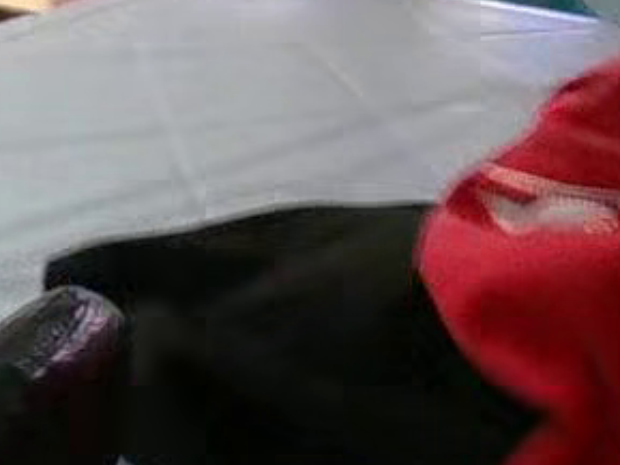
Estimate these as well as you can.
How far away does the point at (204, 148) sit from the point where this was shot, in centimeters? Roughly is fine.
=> Around 35 centimeters
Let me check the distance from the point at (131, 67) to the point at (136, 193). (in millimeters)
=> Around 141 millimeters
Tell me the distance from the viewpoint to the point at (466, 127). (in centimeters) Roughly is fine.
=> Around 40 centimeters
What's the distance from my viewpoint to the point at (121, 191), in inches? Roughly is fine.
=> Around 12 inches
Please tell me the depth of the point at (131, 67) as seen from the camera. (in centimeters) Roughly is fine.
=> Around 43 centimeters
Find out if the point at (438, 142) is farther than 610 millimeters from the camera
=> No
